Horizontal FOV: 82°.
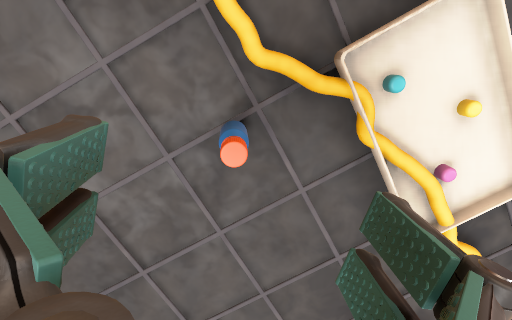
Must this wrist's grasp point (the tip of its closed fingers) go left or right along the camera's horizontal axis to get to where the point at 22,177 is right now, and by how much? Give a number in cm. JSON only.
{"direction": "left", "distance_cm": 4.6}

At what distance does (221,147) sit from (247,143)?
31 millimetres

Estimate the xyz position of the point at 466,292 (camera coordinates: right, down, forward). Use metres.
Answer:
(0.050, 0.031, 0.070)

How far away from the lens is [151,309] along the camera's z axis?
1.150 ft

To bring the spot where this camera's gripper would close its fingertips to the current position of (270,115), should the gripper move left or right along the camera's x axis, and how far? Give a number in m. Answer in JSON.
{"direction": "right", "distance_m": 0.022}

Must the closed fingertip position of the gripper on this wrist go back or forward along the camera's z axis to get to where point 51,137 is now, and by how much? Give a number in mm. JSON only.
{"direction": "back", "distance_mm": 46}

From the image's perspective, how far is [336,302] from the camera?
1.209ft

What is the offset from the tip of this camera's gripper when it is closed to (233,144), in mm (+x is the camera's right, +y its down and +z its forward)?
(-8, -34, 93)

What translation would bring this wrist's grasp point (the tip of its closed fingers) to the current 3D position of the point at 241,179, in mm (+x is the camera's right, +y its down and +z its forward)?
(-7, -2, 177)

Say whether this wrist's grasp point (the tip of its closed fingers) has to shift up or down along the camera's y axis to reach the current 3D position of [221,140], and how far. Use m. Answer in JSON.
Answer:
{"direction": "up", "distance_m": 0.039}

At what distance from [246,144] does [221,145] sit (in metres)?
0.023

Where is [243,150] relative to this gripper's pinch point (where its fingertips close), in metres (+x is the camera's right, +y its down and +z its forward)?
(-0.001, -0.029, 0.095)

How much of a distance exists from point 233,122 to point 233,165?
0.061 m

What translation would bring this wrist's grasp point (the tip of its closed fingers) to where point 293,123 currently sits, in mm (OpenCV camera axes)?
(45, -58, 162)

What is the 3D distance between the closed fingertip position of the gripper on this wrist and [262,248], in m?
0.222

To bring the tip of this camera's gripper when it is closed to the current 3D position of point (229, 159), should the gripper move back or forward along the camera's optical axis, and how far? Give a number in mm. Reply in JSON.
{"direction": "forward", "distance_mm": 96}

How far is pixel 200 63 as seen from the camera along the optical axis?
0.868 feet

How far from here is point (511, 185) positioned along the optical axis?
12.51 inches

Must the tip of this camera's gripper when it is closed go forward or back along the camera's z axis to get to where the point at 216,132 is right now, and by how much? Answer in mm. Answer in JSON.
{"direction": "forward", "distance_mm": 155}

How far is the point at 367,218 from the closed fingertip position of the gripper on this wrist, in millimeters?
58
